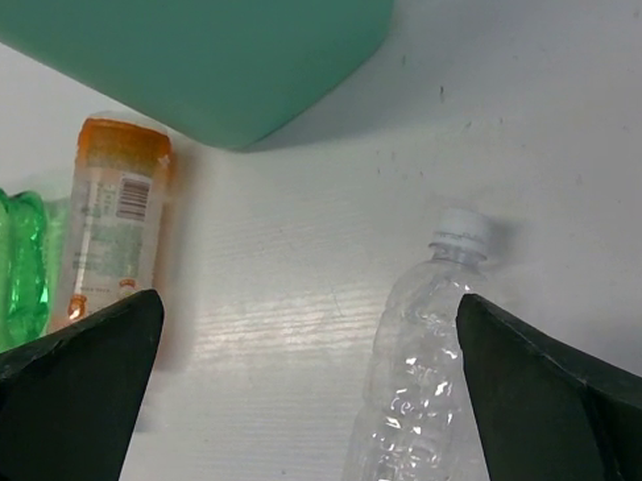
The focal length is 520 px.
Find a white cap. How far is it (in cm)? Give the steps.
Pixel: (463, 228)
Opposite edges: (439, 223), (489, 236)
Size in the image = sqrt((489 - 439)**2 + (236 - 223)**2) = 52 px
True size ~ 2.8 cm
Distance = focal length * true size / size in the image = 520 * 2.8 / 52 = 28.0 cm
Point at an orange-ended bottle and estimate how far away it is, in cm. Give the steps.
Pixel: (125, 160)
Opposite edges: (67, 220), (158, 234)
Size in the image = sqrt((158 - 67)**2 + (234 - 220)**2) = 92 px
True size ~ 5.9 cm
Distance = focal length * true size / size in the image = 520 * 5.9 / 92 = 33.3 cm
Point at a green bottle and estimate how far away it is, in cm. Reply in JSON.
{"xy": [0, 301], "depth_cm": 38.2}
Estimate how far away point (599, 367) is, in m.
0.088
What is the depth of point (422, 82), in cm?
34.4
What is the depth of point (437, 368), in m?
0.309
